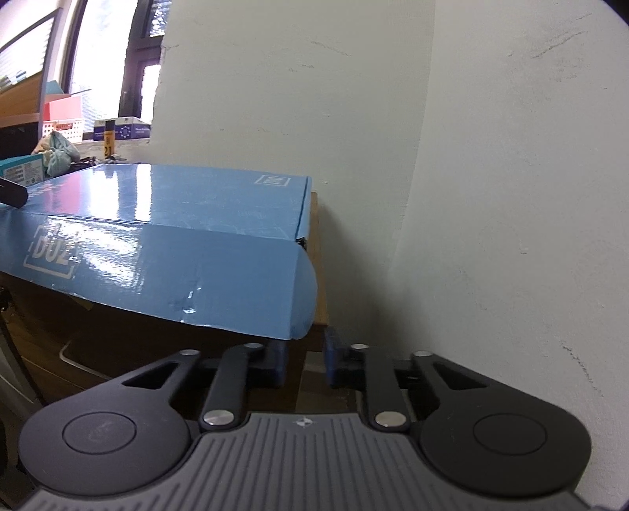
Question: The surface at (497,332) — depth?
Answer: 232 millimetres from the camera.

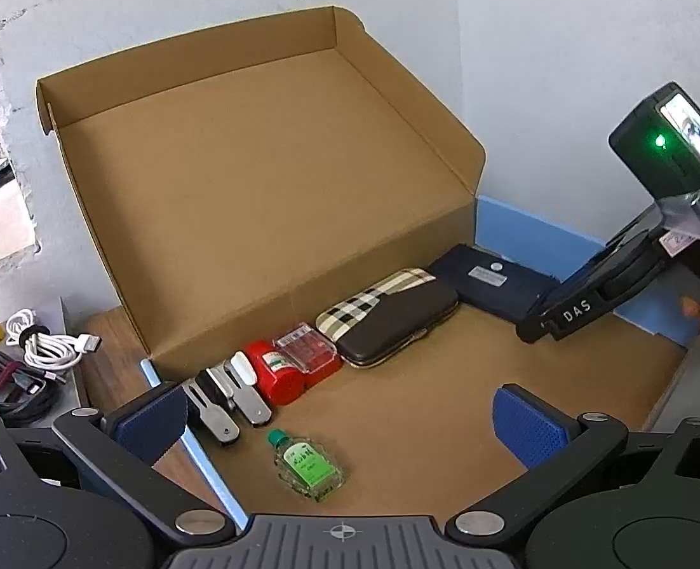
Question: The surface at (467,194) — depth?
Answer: 434 millimetres from the camera.

